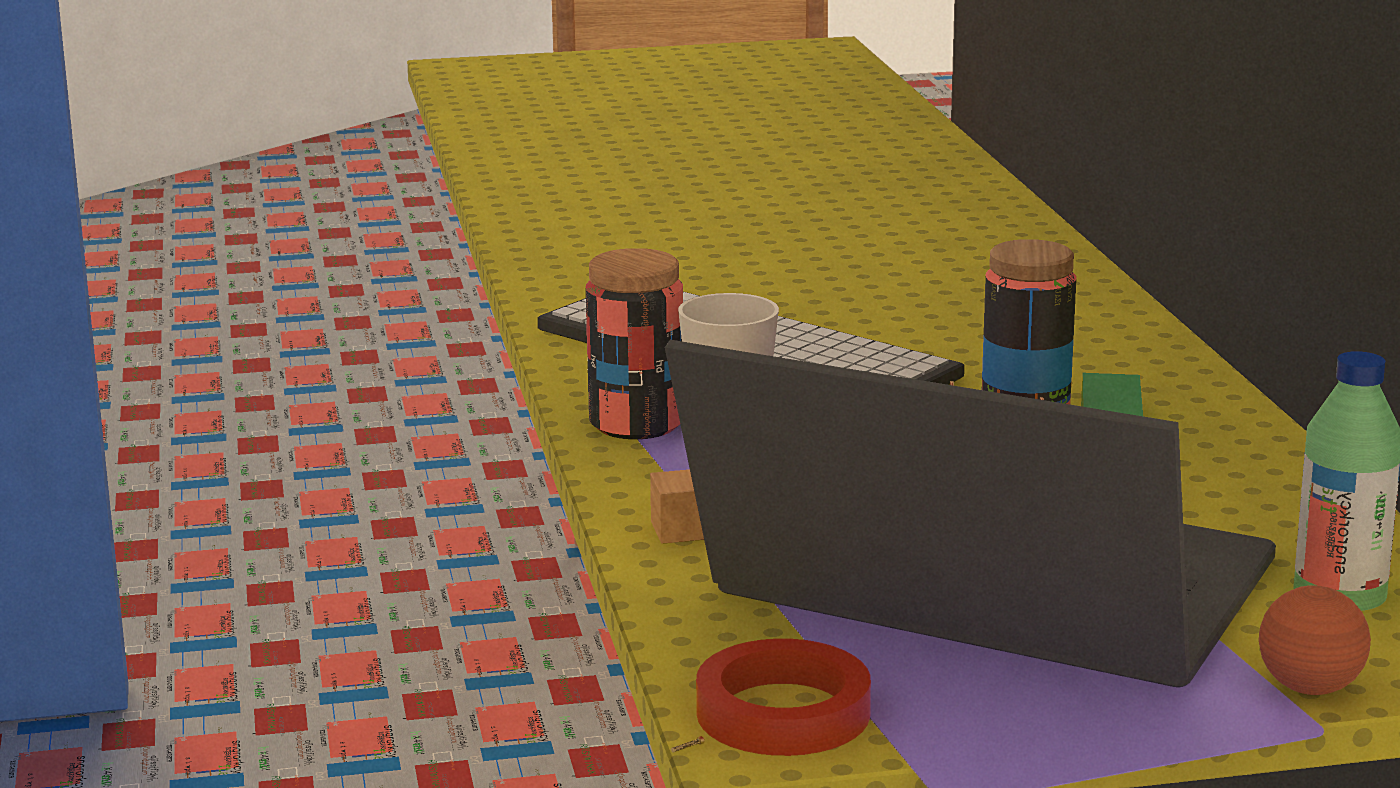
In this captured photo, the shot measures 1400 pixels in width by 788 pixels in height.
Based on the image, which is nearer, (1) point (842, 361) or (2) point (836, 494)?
(2) point (836, 494)

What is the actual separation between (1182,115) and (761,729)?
123.0 centimetres

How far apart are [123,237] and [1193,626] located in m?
3.841

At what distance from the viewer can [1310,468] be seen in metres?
1.627

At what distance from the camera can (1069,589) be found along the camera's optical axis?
1.527 metres

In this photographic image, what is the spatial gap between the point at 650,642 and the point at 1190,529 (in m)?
0.401

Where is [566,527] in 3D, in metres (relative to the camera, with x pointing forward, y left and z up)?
(3.719, 0.200, -0.200)

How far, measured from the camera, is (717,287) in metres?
2.277

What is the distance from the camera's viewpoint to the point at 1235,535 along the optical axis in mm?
1724

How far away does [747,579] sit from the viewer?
5.423ft

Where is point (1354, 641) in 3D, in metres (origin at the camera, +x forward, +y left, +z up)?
(1.498, -0.394, -0.149)

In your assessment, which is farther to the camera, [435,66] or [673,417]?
[435,66]

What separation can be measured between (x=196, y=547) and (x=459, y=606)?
455 millimetres

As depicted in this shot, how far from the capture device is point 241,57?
18.389 feet

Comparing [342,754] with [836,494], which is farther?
[342,754]

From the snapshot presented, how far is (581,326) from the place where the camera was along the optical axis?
2136mm

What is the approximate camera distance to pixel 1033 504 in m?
1.495
